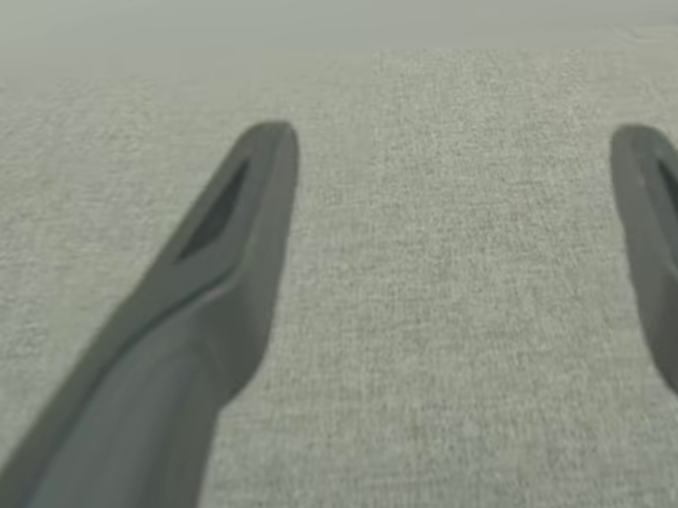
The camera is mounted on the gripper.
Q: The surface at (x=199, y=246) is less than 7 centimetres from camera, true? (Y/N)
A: N
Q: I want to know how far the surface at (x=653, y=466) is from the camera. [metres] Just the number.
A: 0.166
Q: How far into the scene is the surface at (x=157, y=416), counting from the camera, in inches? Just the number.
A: 2.9
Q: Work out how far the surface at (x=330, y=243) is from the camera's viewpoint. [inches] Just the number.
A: 9.2
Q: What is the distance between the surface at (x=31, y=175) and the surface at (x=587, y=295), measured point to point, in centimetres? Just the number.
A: 18.3
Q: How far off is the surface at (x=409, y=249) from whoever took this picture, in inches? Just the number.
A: 8.9
